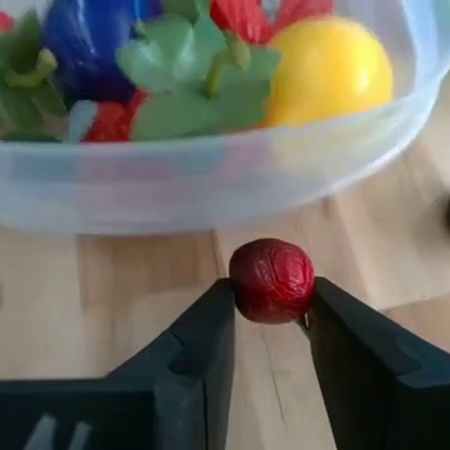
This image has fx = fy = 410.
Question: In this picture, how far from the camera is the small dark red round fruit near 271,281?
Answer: 9.9 centimeters.

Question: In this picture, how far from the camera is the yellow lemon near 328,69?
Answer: 10.6 centimeters.

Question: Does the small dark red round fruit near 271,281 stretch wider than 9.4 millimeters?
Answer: Yes.

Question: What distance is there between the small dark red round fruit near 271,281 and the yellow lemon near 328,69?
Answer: 5.7 centimeters.

